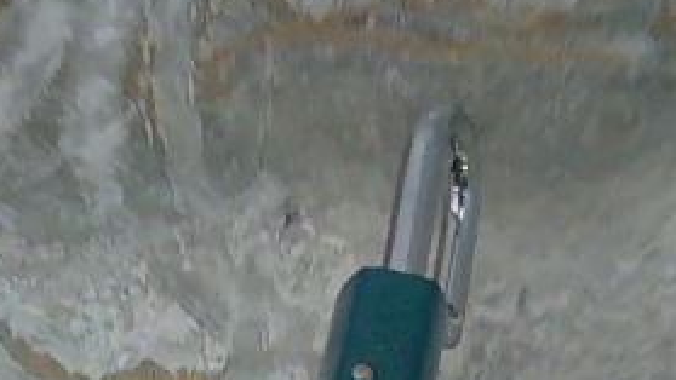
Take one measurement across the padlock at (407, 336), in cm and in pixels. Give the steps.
True size ≈ 1.2 cm
Edges: (332, 318), (450, 347)
Apparent size = sqrt((450 - 332)^2 + (347 - 318)^2) = 122 px
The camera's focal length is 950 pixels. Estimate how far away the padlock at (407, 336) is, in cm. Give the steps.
Depth = focal length * true size / apparent size = 950 * 1.2 / 122 = 9.3 cm
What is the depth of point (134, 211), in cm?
15.0
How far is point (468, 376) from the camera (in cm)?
13.3
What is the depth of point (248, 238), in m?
0.144
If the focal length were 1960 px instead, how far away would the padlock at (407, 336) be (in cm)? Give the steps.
Depth = focal length * true size / apparent size = 1960 * 1.2 / 122 = 19.3 cm
